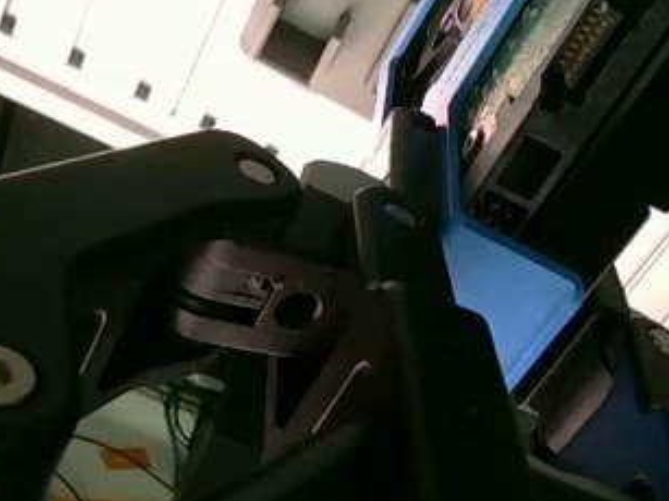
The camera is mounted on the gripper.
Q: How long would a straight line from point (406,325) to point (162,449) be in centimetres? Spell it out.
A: One hundred fifty-six centimetres.
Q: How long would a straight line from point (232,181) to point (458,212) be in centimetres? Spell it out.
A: Four centimetres.
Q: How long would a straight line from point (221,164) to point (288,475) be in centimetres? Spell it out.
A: Five centimetres.
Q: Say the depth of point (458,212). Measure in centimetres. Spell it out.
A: Thirteen centimetres.
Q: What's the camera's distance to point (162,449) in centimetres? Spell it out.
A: One hundred fifty-nine centimetres.
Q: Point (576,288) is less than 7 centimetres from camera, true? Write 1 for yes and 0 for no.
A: 0
